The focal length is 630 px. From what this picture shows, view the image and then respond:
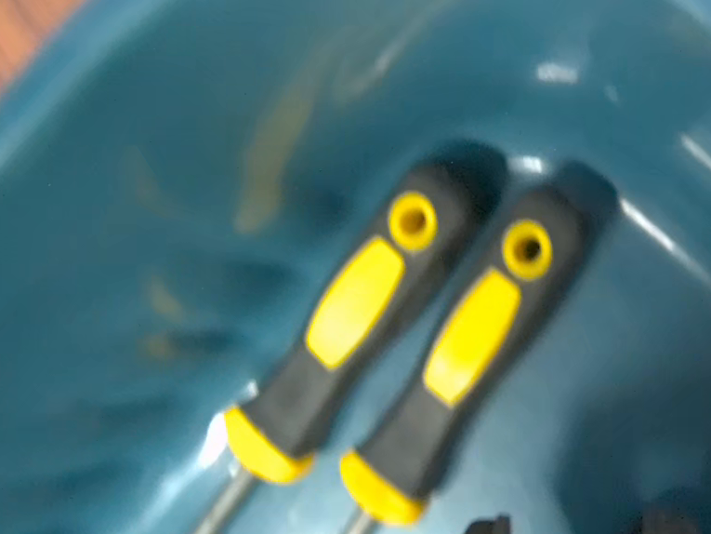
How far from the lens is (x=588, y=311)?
4.54 inches

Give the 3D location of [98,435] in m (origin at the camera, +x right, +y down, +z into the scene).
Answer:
(-0.043, 0.028, 0.135)

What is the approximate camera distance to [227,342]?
0.441 feet

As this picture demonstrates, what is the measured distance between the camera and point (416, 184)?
0.114 meters

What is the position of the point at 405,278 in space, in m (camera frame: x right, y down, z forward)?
(0.010, 0.002, 0.115)

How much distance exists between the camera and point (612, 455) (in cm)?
11.3

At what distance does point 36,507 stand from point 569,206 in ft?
0.355

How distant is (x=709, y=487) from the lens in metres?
0.106

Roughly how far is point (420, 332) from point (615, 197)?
0.045 metres

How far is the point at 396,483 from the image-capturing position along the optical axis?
0.118 meters

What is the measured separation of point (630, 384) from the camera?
11.2 cm

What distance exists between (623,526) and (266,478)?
0.216 feet

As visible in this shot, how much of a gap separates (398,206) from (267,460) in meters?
0.049

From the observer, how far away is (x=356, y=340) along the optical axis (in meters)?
0.118

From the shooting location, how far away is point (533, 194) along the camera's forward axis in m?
0.108

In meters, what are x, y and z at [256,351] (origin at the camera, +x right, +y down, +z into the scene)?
(-0.017, 0.015, 0.137)

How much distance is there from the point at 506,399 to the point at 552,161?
4.4 centimetres

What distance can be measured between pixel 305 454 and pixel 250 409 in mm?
13
